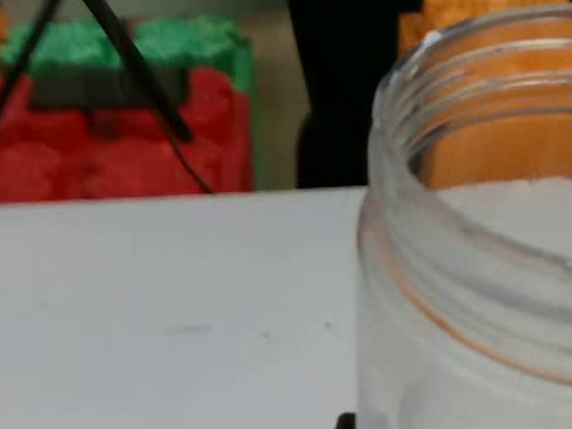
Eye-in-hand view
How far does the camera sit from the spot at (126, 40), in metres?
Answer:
0.90 metres
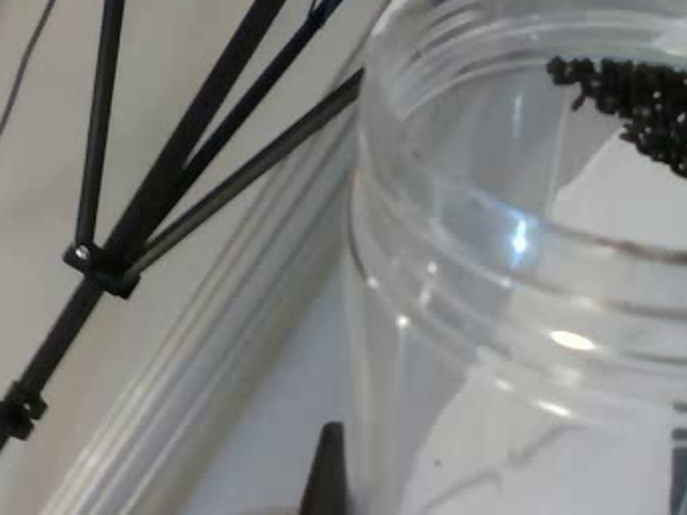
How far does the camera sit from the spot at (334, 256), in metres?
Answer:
1.20 metres
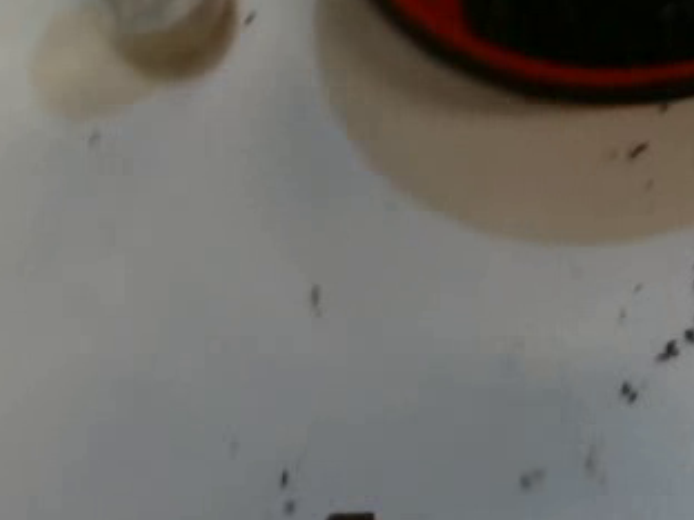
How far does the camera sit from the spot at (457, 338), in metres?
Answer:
0.35 metres
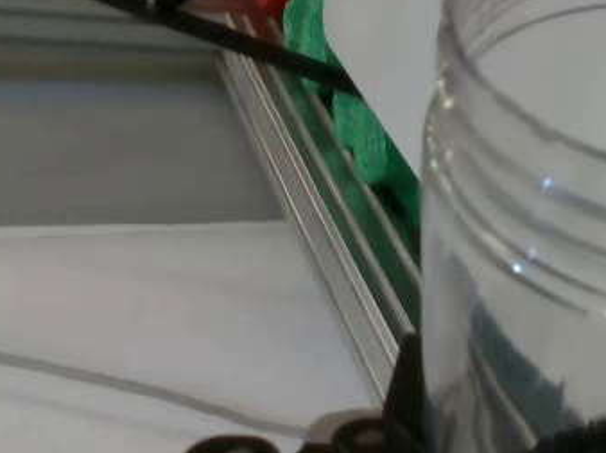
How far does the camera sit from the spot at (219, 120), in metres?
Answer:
1.08 metres
